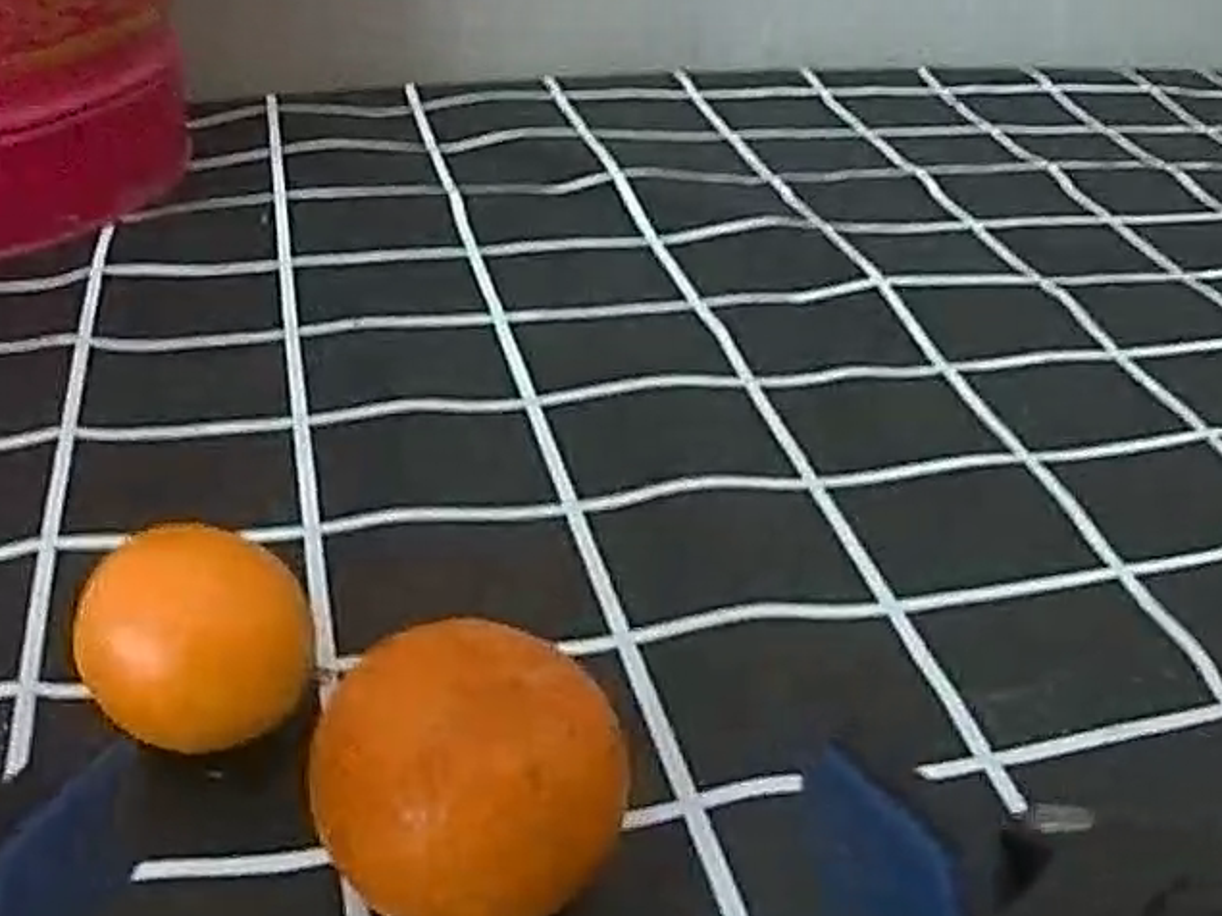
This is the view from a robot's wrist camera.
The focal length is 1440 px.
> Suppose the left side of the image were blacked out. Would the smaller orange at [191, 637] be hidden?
Yes
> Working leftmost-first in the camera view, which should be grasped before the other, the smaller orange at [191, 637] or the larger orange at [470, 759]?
The smaller orange
